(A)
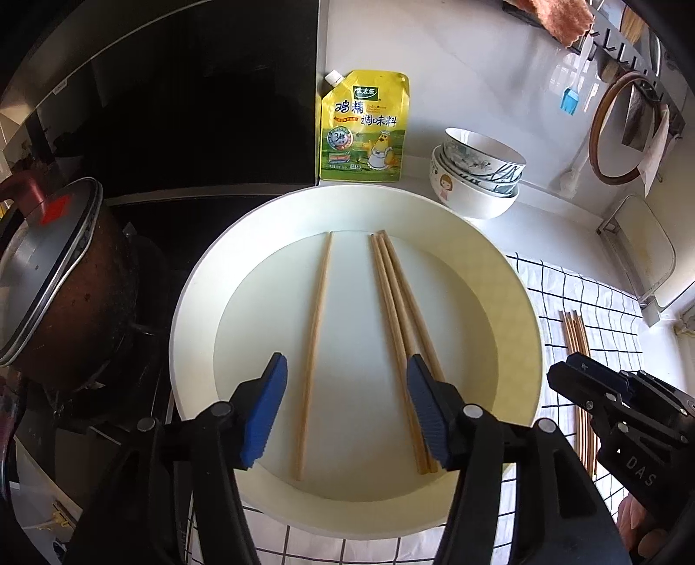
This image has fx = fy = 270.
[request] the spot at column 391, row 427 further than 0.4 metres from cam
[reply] no
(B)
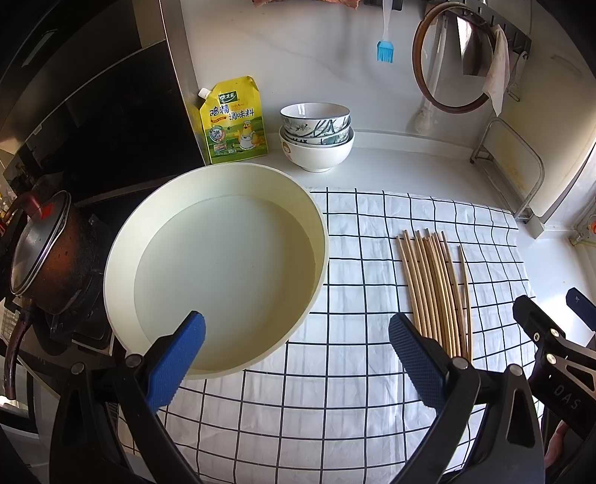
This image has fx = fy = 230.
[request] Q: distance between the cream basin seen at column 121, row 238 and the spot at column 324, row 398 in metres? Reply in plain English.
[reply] Approximately 0.333 metres.
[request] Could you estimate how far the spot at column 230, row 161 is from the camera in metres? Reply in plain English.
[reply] Close to 0.451 metres.
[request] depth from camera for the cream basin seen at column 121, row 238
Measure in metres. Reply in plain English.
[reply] Approximately 0.253 metres.
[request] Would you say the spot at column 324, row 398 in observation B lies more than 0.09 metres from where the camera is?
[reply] yes
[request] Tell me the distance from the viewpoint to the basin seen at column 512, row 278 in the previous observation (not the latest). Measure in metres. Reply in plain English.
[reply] The depth is 0.209 metres.
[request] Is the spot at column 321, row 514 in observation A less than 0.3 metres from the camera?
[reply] yes
